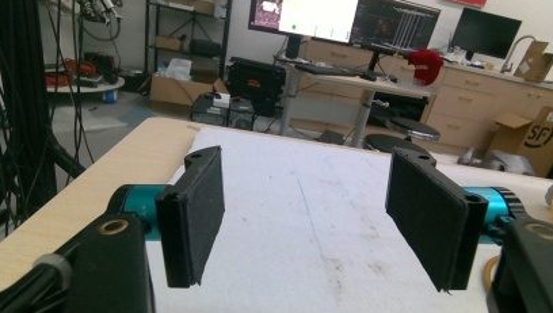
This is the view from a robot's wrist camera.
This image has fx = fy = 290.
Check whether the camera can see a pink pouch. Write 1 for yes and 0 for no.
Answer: 0
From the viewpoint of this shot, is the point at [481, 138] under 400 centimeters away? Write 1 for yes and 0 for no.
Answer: 1
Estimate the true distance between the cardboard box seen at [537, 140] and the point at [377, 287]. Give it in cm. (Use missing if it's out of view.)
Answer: 343 centimeters
